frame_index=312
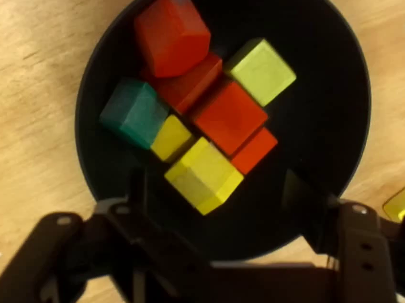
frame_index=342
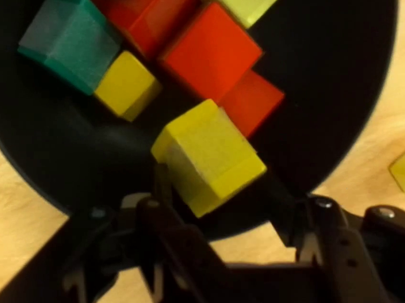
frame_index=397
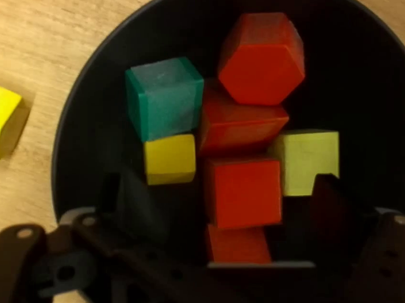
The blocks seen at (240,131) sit 0.178 m from the camera.
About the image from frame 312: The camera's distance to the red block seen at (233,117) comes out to 0.225 m.
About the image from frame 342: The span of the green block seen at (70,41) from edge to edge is 0.039 m.
